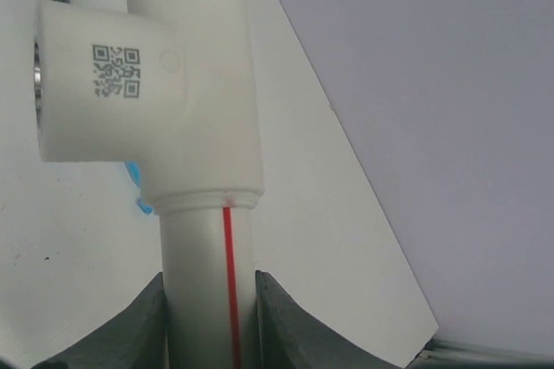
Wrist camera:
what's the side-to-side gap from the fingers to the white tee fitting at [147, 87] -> left by 1.4 centimetres
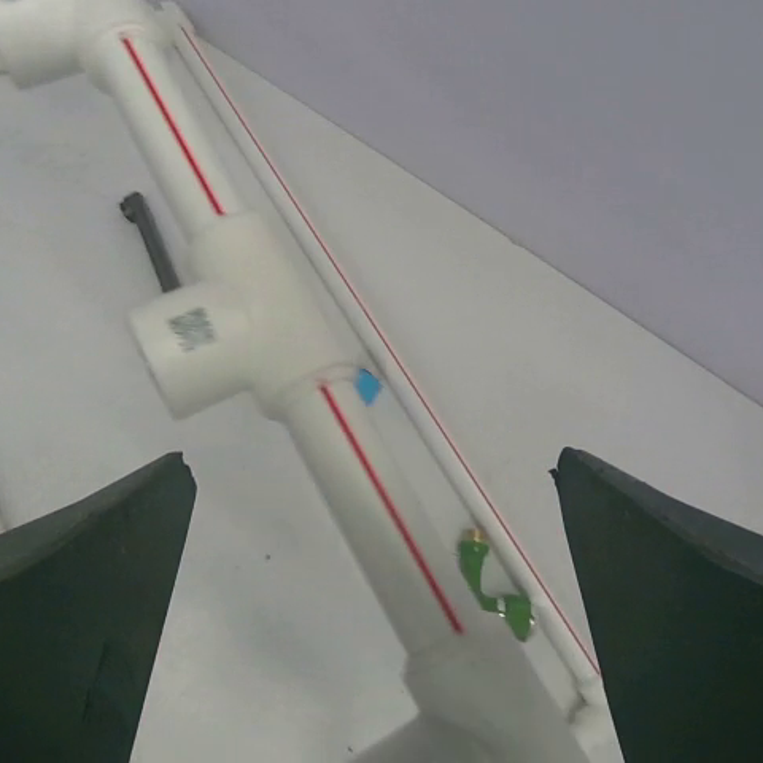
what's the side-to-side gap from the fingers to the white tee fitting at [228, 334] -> left by 4.2 centimetres
